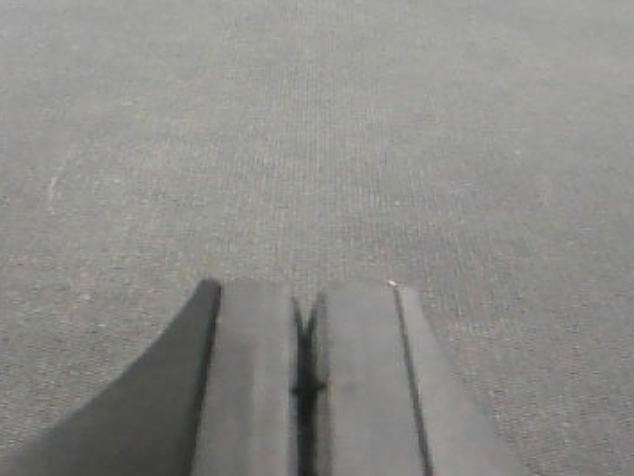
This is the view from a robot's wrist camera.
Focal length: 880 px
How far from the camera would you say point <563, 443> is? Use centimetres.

27.0 cm

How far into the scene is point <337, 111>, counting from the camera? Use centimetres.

46.6 cm

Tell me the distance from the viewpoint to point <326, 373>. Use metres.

0.096 m

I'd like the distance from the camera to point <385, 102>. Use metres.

0.478 m

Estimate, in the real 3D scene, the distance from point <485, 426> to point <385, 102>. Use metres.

0.397 m

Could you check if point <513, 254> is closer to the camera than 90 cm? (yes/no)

yes

